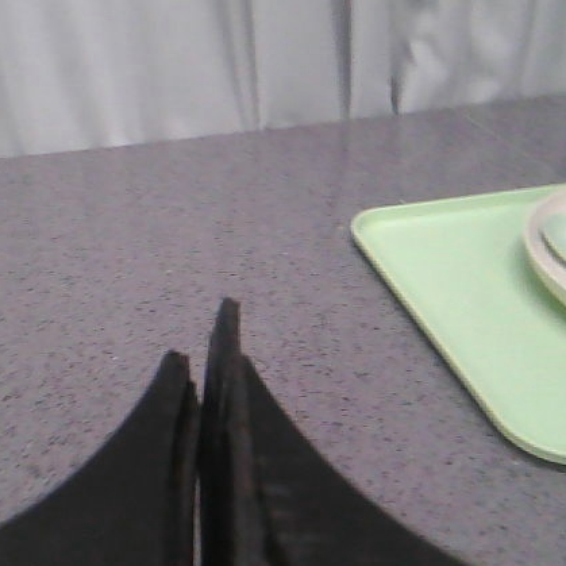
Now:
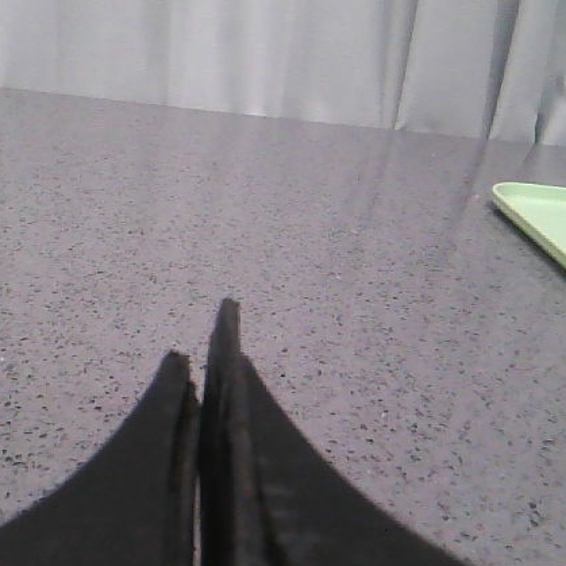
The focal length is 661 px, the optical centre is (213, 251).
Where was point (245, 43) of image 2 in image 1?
[88, 76]
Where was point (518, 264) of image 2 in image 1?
[374, 323]
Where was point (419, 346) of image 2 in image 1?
hidden
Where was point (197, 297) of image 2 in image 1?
hidden
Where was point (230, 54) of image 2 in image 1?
[75, 90]
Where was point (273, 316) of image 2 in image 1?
hidden
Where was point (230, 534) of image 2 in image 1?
on the gripper
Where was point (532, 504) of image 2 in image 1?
out of view
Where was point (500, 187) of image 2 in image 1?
[356, 212]
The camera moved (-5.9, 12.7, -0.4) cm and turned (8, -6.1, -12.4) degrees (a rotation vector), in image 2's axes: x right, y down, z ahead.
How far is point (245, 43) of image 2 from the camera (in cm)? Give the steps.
Same point in image 1: (88, 76)
Lens distortion: small
With the camera's turn undone = (88, 76) rotated by (-8, 6.1, 12.4) degrees = (191, 158)
Shift in y = 158 - 43 = 115 px
Pixels from centre = 158 - 251 = -93 px
Depth = (focal length * move down - pixels from centre * move ahead) / shift = (661 * 12.7 - (-93) * (-0.4)) / 115 = (8394.7 - 37.2) / 115 = 8357.5 / 115 = 72.7 cm
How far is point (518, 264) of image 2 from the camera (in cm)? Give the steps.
Same point in image 1: (374, 323)
Lens distortion: small
With the camera's turn undone = (374, 323) rotated by (-8, 6.1, 12.4) degrees = (425, 465)
Shift in y = 465 - 264 = 201 px
Pixels from centre = 465 - 251 = 214 px
Depth = (focal length * move down - pixels from centre * move ahead) / shift = (661 * 12.7 - 214 * (-0.4)) / 201 = (8394.7 - (-85.6)) / 201 = 8480.3 / 201 = 42.2 cm
